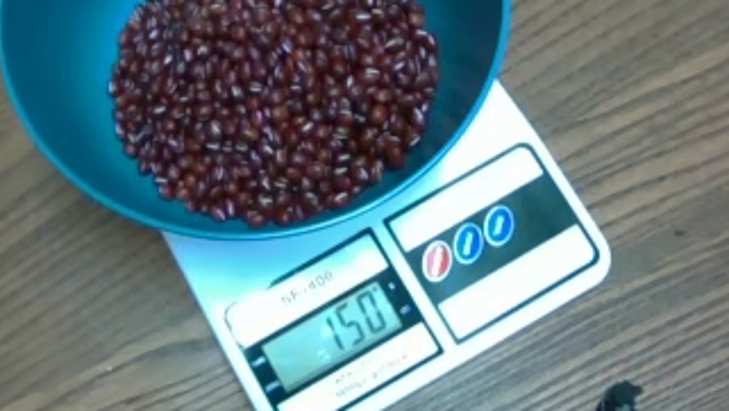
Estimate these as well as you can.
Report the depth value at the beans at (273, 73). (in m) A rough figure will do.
Roughly 0.28 metres.
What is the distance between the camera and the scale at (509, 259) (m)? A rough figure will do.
Roughly 0.30 metres.
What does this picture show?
A blue bowl of dark red beans sits on a white digital kitchen scale on a wood-grain surface.
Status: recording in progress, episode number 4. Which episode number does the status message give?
Episode 4
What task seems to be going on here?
Weighing beans
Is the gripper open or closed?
The gripper can't be seen clearly enough to tell.
